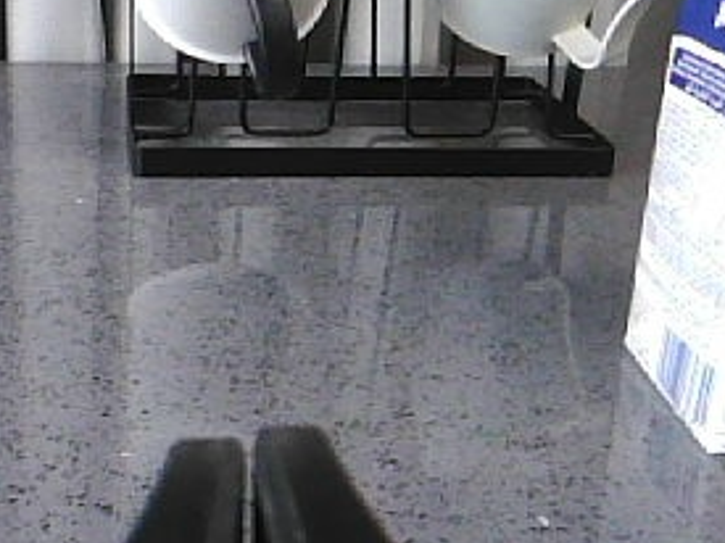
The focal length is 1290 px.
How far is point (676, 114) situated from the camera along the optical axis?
1.298 feet

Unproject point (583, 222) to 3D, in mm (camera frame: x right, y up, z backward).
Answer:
(92, 21, -547)

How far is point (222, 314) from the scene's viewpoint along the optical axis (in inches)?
17.44

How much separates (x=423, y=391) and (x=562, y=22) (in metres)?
0.24

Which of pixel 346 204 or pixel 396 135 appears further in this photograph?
pixel 396 135

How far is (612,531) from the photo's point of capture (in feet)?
1.12

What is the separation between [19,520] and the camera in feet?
1.07

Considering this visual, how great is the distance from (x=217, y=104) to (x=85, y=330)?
0.26m

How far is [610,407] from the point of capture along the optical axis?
402 millimetres

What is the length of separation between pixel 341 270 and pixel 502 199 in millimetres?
112

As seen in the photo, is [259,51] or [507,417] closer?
[507,417]

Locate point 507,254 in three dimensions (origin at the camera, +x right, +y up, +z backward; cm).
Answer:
(5.7, 0.7, -51.2)

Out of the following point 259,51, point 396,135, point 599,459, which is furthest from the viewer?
point 396,135

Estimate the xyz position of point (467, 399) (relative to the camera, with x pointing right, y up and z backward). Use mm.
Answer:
(32, -39, -400)

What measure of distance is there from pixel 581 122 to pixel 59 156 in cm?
25.2

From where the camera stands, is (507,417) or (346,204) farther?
(346,204)

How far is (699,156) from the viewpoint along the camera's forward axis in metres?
0.38

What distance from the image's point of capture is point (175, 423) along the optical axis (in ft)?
1.23

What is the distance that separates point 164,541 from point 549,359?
1.123 ft

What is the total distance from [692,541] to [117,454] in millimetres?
152

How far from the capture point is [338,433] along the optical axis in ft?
1.24

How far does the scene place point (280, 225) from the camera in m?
0.52

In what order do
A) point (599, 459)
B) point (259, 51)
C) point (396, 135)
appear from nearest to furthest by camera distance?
point (599, 459), point (259, 51), point (396, 135)
